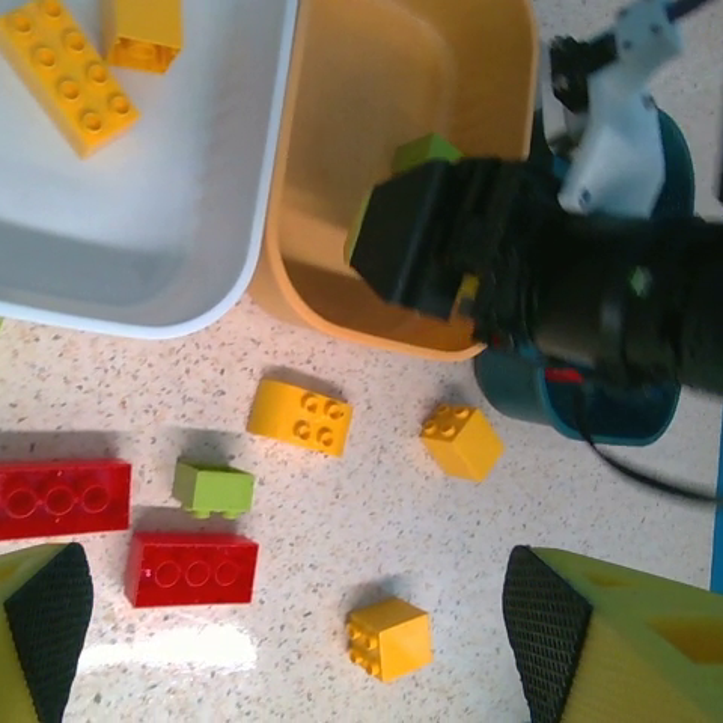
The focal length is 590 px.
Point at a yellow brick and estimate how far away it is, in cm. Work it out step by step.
Pixel: (461, 440)
Edge pixels: (437, 408), (487, 474)
Span in the image = √((487 − 437)² + (474 − 408)²) = 83 px
True span ≈ 5.3 cm
Depth = focal length × true span / span in the image = 590 × 5.3 / 83 = 37.7 cm
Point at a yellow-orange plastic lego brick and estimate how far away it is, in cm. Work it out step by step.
Pixel: (39, 38)
Edge pixels: (33, 95), (96, 51)
Span in the image = √((96 − 33)² + (95 − 51)²) = 77 px
True span ≈ 3.5 cm
Depth = focal length × true span / span in the image = 590 × 3.5 / 77 = 26.8 cm
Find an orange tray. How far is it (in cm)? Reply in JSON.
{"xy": [387, 74], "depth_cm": 37.6}
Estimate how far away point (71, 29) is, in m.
0.263
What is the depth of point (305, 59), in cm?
34.5
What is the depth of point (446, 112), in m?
0.398
